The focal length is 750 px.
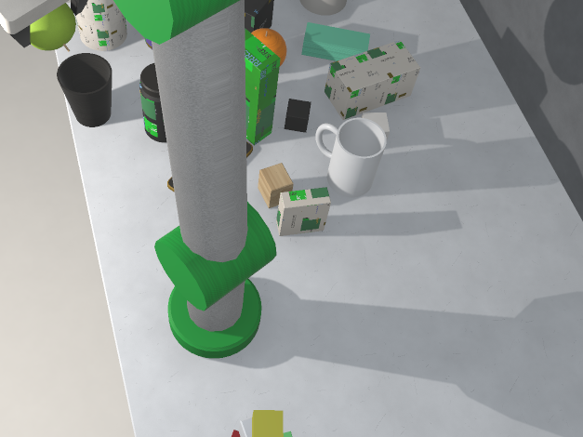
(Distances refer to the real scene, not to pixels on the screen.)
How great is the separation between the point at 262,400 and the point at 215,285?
0.235 metres

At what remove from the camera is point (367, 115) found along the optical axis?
1.195m

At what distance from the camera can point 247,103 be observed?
1125 mm

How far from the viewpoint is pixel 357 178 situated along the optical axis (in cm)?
111.3

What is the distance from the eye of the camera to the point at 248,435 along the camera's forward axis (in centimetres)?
81.2

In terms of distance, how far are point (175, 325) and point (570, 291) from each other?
0.583 metres

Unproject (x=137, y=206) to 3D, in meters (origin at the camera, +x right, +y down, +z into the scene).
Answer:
(-0.231, -0.017, 1.115)

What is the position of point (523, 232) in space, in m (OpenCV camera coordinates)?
(0.359, 0.022, 1.157)

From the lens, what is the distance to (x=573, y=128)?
1.236 metres

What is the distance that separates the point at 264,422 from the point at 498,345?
1.380 feet

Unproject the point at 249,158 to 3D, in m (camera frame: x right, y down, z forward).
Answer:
(-0.066, -0.094, 1.179)

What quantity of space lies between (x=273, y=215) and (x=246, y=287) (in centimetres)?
14.8

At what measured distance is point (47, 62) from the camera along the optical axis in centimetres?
218.6

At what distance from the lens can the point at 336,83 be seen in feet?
3.959

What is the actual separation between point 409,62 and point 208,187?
0.618m

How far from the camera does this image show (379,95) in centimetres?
122.5

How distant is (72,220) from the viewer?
193.1 cm
